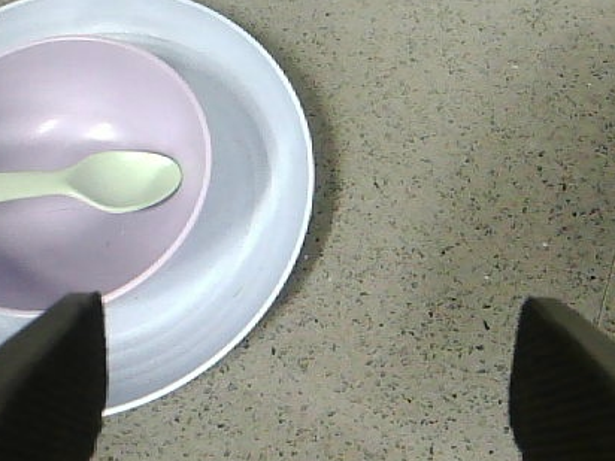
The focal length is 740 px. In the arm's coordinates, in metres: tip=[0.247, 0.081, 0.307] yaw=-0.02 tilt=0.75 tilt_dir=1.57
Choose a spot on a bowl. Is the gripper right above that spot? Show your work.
Bowl: at (55, 102)
Spot straight below the gripper: (313, 421)
Gap right in the image ≈ -0.132 m
Gap up in the image ≈ 0.149 m
Image right, in the arm's axes = (cos(yaw), sin(yaw)) = (cos(-0.02), sin(-0.02)) = (1.000, -0.020)
Image up, in the arm's axes = (-sin(yaw), cos(yaw)) = (0.020, 1.000)
Move = gap right × image right + gap up × image up = -0.132 × (1.000, -0.020) + 0.149 × (0.020, 1.000) = (-0.129, 0.152) m
Target = tip + move = (0.247, 0.081) + (-0.129, 0.152) = (0.118, 0.233) m
Distance to move = √((-0.129)² + 0.152²) = 0.199 m
Lined up (within 0.02 m)? 0.199 ≥ 0.02, so no
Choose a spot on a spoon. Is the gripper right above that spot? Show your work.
Spoon: at (118, 181)
Spot straight below the gripper: (313, 421)
Gap right in the image ≈ -0.096 m
Gap up in the image ≈ 0.108 m
Image right, in the arm's axes = (cos(yaw), sin(yaw)) = (cos(-0.02), sin(-0.02)) = (1.000, -0.020)
Image up, in the arm's axes = (-sin(yaw), cos(yaw)) = (0.020, 1.000)
Move = gap right × image right + gap up × image up = -0.096 × (1.000, -0.020) + 0.108 × (0.020, 1.000) = (-0.094, 0.110) m
Target = tip + move = (0.247, 0.081) + (-0.094, 0.110) = (0.153, 0.191) m
Distance to move = √((-0.094)² + 0.110²) = 0.145 m
Lined up (within 0.02 m)? 0.145 ≥ 0.02, so no
